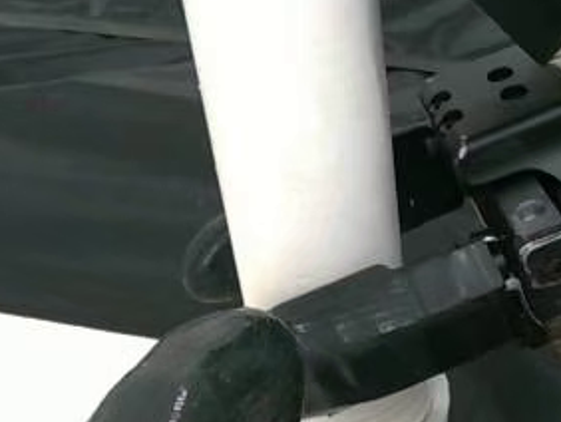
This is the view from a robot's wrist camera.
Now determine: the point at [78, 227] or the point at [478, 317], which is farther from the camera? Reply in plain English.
When the point at [78, 227] and the point at [478, 317] are compared by camera distance, the farther is the point at [78, 227].
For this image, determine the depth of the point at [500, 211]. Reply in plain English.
The point at [500, 211] lies at roughly 159 millimetres from the camera.
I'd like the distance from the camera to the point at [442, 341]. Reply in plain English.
The point at [442, 341] sits 157 millimetres from the camera.
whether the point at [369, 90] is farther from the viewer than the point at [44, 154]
nope
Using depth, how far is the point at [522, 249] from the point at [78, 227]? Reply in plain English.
Going straight from the point at [522, 249] to the point at [78, 227] covers 214 millimetres.
